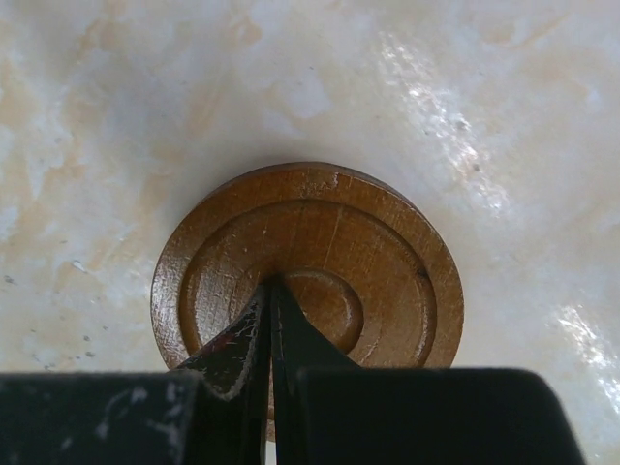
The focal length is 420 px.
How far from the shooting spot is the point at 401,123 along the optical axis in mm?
135

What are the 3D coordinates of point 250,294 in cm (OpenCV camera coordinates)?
(-2.1, 2.1, 14.4)

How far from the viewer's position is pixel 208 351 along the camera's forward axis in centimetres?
8.6

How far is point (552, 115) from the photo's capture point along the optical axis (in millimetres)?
134

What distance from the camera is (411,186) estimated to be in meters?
0.142

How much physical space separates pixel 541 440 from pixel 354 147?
0.376 feet

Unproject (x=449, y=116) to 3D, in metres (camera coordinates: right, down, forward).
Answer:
(0.044, -0.036, 0.134)

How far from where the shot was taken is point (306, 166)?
135 mm

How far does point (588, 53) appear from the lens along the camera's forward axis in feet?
0.421

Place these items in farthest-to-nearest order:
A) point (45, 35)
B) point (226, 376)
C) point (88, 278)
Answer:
point (88, 278), point (45, 35), point (226, 376)

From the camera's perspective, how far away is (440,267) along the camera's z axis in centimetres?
14.1

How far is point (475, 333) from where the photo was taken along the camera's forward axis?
0.522ft

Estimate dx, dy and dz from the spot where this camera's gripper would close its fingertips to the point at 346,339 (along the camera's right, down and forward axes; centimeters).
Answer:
(2.6, 1.6, 0.0)

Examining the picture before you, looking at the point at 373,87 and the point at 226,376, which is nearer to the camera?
the point at 226,376

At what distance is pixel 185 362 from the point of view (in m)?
0.081

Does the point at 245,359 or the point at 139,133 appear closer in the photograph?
the point at 245,359

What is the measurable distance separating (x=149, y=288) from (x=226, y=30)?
0.310ft

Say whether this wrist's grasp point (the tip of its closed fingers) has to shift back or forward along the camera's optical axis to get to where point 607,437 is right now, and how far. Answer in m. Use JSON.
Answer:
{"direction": "forward", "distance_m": 0.025}

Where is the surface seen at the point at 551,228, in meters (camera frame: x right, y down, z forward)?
(0.081, -0.001, 0.146)

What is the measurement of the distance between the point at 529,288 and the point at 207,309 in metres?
0.114

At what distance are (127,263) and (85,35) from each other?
0.078 metres

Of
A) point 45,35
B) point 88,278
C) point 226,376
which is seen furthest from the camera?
point 88,278

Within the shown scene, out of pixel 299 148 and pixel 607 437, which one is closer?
pixel 299 148

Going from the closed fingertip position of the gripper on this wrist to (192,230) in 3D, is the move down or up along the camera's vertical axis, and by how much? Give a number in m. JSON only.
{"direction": "up", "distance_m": 0.022}

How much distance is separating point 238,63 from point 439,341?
0.115 m

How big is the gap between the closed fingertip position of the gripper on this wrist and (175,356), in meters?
0.044

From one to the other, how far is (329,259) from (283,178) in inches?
1.21
